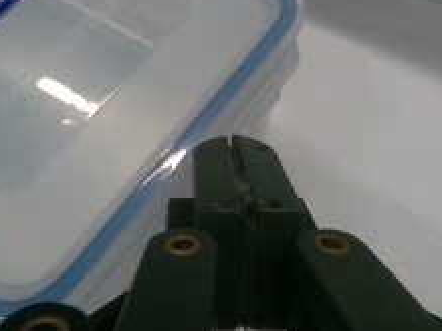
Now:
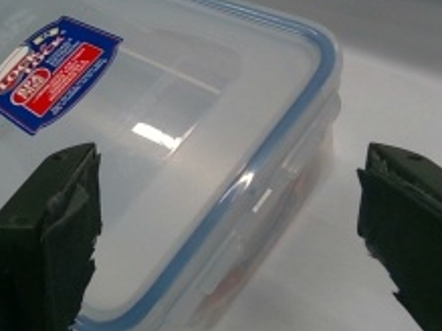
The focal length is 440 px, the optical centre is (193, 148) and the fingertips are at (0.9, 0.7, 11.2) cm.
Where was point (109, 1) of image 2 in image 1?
out of view
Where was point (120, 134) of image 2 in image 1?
[29, 83]
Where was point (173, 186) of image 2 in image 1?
[88, 158]
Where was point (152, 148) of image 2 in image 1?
[66, 108]
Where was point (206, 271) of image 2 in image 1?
[130, 257]
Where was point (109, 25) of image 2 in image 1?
out of view
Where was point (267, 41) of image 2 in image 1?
out of view
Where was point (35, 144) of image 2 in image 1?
out of view
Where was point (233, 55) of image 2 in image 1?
out of view
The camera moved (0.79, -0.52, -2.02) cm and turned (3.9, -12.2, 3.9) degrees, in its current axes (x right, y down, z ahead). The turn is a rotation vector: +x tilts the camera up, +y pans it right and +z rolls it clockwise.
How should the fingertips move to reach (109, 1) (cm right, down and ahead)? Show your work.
Same point in image 1: out of view, so can't triangulate
Estimated depth: about 19.0 cm
Right of the camera = (x - centre x) * depth / focal length = (109 - 193) * 19.0 / 440 = -3.6 cm
Down from the camera = (y - centre y) * depth / focal length = (1 - 148) * 19.0 / 440 = -6.3 cm
Offset = (right, down, depth) - fingertips = (-3.6, -6.3, 19.0) - (0.9, 0.7, 11.2) = (-4.5, -7.0, 7.8) cm
Would closing now pinch that exact spot? no
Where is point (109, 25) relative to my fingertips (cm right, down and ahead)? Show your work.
Same point in image 1: out of view, so can't triangulate
Estimated depth: about 18.0 cm
Right of the camera = (x - centre x) * depth / focal length = (109 - 193) * 18.0 / 440 = -3.4 cm
Down from the camera = (y - centre y) * depth / focal length = (25 - 148) * 18.0 / 440 = -5.0 cm
Offset = (right, down, depth) - fingertips = (-3.4, -5.0, 18.0) - (0.9, 0.7, 11.2) = (-4.3, -5.7, 6.8) cm
Would closing now pinch that exact spot? no
